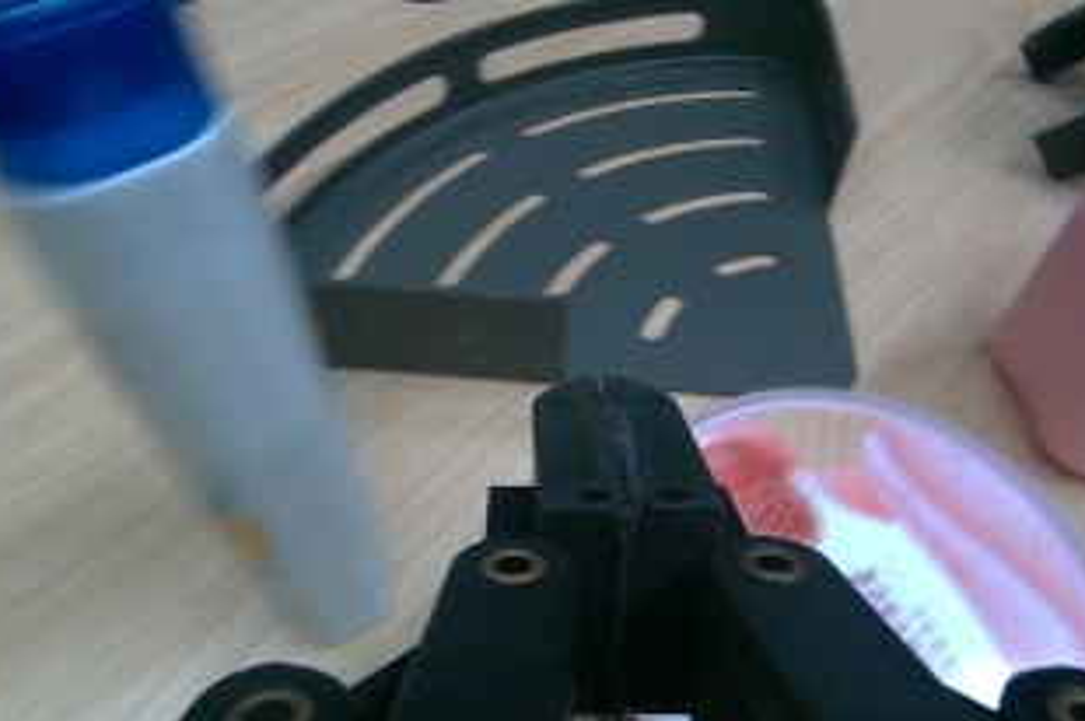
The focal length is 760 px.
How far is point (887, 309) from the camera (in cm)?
28.2
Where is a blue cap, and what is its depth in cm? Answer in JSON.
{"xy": [68, 75], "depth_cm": 8.7}
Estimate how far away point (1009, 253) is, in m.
0.301
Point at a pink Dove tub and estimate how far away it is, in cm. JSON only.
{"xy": [859, 481], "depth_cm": 16.0}
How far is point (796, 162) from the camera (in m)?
0.335
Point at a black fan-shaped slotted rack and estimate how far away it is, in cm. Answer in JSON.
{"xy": [568, 232], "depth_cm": 31.0}
